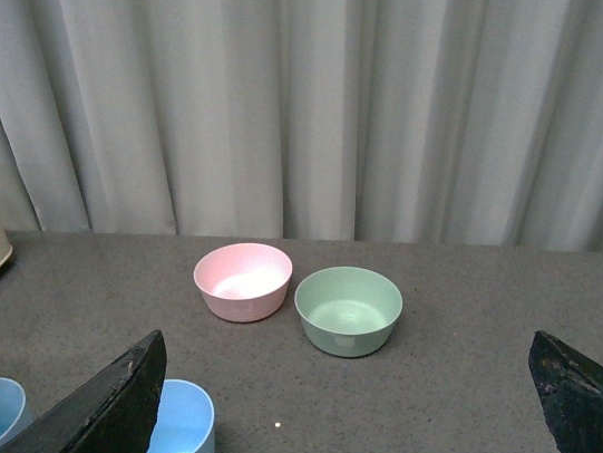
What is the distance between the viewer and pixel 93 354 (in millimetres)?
484

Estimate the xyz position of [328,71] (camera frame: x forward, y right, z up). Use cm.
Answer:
(58.9, 3.5, 20.2)

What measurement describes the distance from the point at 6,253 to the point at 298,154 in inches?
17.41

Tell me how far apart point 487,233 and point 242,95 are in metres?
0.434

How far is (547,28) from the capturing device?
1.793 ft

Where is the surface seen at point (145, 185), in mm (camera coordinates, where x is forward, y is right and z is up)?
(681, -239, 62)

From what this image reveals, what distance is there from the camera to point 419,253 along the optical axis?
2.189 ft

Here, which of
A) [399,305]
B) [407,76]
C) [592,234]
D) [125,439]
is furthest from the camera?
[592,234]

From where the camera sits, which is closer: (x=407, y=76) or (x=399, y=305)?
(x=399, y=305)

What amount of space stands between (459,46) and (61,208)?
2.088 feet

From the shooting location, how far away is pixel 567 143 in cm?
64.6

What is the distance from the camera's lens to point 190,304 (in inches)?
21.99

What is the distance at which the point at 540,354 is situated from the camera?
95 mm

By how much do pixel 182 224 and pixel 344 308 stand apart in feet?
1.106

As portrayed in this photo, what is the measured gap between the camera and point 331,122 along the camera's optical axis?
62.2cm

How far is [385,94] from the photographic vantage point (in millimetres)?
634

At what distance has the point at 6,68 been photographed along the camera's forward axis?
1.889ft

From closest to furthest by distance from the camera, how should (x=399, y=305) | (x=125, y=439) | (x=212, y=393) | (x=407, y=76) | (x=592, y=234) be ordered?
1. (x=125, y=439)
2. (x=212, y=393)
3. (x=399, y=305)
4. (x=407, y=76)
5. (x=592, y=234)

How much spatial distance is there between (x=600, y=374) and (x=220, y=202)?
2.121 ft

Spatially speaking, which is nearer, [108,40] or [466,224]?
[108,40]

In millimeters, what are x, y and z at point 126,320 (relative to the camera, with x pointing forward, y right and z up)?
(533, -212, -114)

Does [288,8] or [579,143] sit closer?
[288,8]

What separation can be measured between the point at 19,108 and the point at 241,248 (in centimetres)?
35.6
